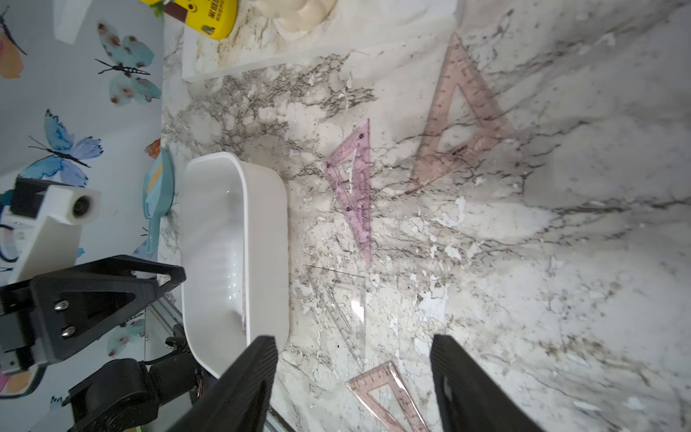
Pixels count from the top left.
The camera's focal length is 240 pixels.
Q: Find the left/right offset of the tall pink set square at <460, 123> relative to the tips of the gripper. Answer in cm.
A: Right by 8.5 centimetres.
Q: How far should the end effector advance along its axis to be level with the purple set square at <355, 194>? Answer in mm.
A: Approximately 161 millimetres.
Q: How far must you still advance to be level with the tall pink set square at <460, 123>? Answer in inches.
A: Approximately 5.2 inches.
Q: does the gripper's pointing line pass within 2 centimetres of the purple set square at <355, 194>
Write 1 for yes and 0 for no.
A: 1
